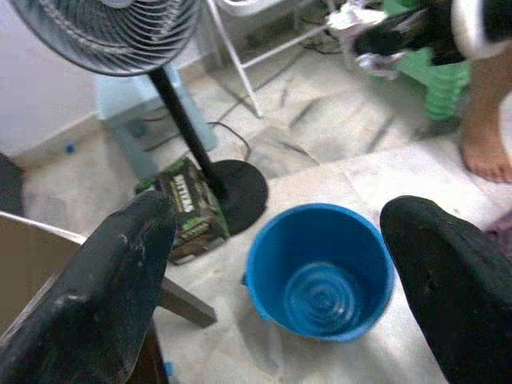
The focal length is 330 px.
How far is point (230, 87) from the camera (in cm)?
129.6
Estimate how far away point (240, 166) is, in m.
1.04
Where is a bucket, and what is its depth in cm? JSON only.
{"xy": [321, 275], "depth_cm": 81.8}
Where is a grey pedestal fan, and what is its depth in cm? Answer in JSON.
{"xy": [114, 38], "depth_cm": 47.8}
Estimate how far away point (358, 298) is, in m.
0.76
